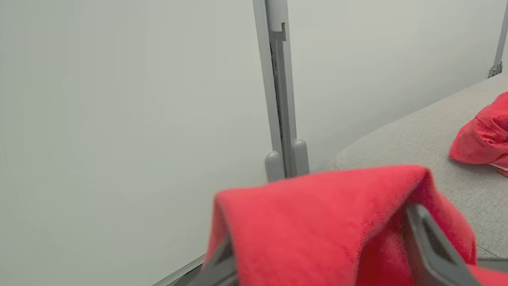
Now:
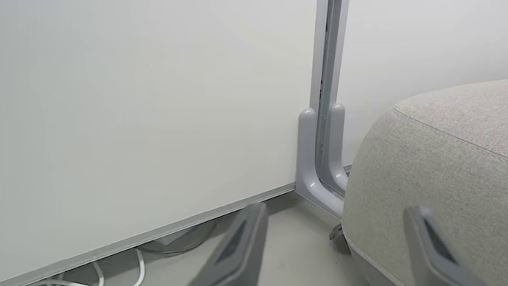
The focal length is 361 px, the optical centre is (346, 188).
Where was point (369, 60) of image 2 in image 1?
[321, 96]
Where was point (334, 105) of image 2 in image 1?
[296, 142]
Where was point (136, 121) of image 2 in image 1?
[125, 204]
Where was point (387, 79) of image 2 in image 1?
[342, 106]
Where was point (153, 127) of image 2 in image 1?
[139, 204]
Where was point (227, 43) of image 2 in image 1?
[188, 122]
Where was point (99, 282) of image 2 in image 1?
out of view
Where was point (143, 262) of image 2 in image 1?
out of view
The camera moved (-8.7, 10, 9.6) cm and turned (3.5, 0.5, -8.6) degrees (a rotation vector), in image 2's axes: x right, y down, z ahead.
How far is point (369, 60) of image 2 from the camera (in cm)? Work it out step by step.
In image 1: (321, 96)
Lens distortion: small
With the camera's turn undone = (321, 96) rotated by (-3.5, -0.5, 8.6) degrees = (330, 116)
Parallax in y = 116 − 60 = 56 px
Pixels from centre = 116 − 188 = -72 px
Depth = (focal length × move down − pixels from centre × move ahead) ÷ parallax = (361 × 10 − (-72) × 9.6) ÷ 56 = (3610 − (-691.2)) ÷ 56 = 4301.2 ÷ 56 = 76.8 cm
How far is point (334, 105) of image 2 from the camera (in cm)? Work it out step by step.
In image 1: (296, 142)
Lens distortion: small
With the camera's turn undone = (296, 142) rotated by (-3.5, -0.5, 8.6) degrees = (299, 157)
Parallax in y = 157 − 105 = 52 px
Pixels from centre = 157 − 188 = -31 px
Depth = (focal length × move down − pixels from centre × move ahead) ÷ parallax = (361 × 10 − (-31) × 9.6) ÷ 52 = (3610 − (-297.6)) ÷ 52 = 3907.6 ÷ 52 = 75.1 cm
